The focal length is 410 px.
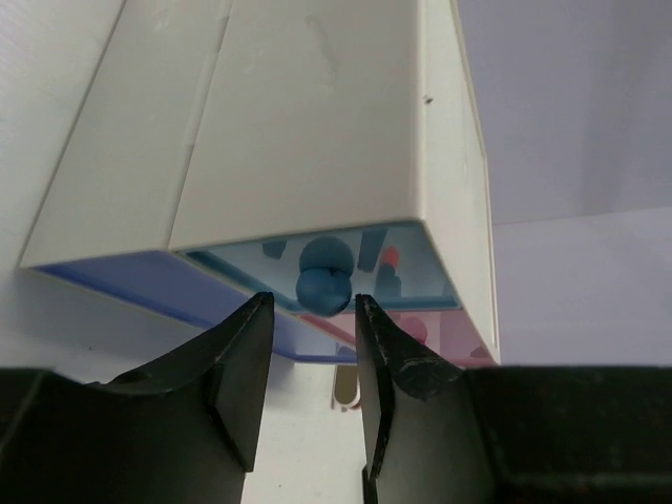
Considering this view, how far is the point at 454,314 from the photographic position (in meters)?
0.168

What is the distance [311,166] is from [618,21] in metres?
0.560

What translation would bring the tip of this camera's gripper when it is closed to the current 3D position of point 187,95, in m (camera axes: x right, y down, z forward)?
(-0.049, -0.079, 0.009)

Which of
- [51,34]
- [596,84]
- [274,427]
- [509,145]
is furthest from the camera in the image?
[509,145]

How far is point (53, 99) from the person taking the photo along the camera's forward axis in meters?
0.181

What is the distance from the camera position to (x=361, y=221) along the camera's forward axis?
0.343 feet

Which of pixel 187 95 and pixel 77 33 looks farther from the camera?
pixel 77 33

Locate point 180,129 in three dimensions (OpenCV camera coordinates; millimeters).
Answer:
(-54, -46, 151)

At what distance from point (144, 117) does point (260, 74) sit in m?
0.055

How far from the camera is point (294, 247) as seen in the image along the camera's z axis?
12.0 cm

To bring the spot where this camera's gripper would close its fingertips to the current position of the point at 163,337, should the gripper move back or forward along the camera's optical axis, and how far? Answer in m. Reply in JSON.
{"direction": "forward", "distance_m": 0.077}

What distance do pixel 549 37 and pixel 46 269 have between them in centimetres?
58.6

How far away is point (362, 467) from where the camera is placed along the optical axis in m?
0.460

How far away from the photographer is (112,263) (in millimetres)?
146

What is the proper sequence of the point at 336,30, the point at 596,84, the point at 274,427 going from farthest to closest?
1. the point at 596,84
2. the point at 274,427
3. the point at 336,30

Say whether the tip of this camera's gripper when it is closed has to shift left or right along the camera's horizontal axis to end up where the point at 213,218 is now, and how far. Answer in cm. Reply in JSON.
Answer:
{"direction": "left", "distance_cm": 2.9}

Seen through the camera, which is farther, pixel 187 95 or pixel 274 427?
pixel 274 427

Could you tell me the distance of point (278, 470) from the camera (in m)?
0.312

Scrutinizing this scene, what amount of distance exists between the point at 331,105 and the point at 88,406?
105 mm

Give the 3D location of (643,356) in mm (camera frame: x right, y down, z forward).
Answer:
(602, 192, 778)

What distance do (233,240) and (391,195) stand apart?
4.7 cm

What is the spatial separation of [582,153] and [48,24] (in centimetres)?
77.4

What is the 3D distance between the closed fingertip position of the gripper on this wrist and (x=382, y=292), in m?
0.026

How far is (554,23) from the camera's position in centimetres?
48.8

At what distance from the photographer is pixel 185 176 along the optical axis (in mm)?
139

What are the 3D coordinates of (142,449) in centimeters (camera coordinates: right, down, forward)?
(-2.5, 2.6, 5.5)

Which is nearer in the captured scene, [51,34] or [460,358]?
[51,34]
